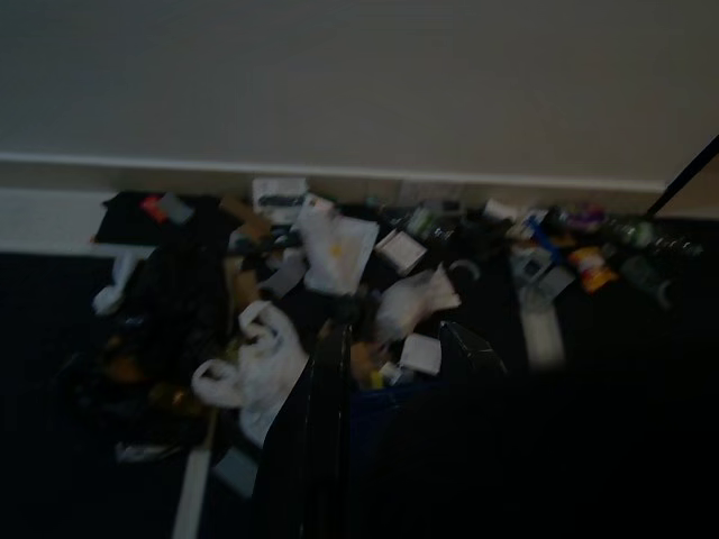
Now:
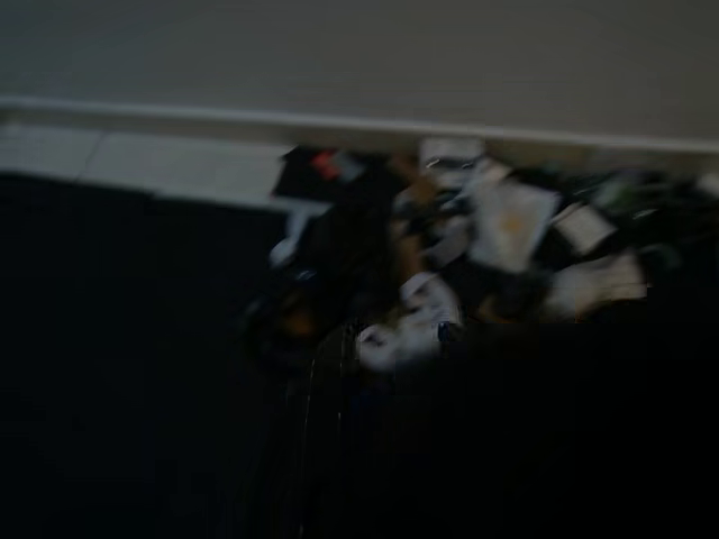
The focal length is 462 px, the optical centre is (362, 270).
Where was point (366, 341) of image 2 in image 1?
[203, 377]
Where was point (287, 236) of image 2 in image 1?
[113, 282]
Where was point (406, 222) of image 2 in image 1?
[242, 258]
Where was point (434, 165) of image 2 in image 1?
[264, 203]
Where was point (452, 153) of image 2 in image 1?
[281, 191]
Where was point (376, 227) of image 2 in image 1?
[209, 263]
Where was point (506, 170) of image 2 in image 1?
[329, 205]
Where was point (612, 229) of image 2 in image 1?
[424, 251]
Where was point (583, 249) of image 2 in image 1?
[404, 269]
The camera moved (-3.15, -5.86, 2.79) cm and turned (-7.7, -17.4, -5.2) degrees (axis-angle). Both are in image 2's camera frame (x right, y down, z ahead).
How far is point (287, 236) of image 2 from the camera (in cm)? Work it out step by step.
Same point in image 1: (113, 282)
Lens distortion: small
Without the rotation = (113, 282) rotated by (7.7, 17.4, 5.2) degrees = (274, 207)
Shift in y = 207 - 236 = -29 px
Pixels from centre = 207 - 270 = -63 px
Depth = (focal length * move down - pixels from centre * move ahead) / shift = (462 * (-5.86) - (-63) * 2.79) / (-29) = (-2707.32 - (-175.77)) / (-29) = -2531.55 / (-29) = 87.3 cm
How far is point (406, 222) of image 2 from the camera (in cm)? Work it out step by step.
Same point in image 1: (242, 258)
Lens distortion: small
Without the rotation = (242, 258) rotated by (7.7, 17.4, 5.2) degrees = (389, 192)
Shift in y = 192 - 222 = -30 px
Pixels from centre = 192 - 270 = -78 px
Depth = (focal length * move down - pixels from centre * move ahead) / shift = (462 * (-5.86) - (-78) * 2.79) / (-30) = (-2707.32 - (-217.62)) / (-30) = -2489.7 / (-30) = 83.0 cm
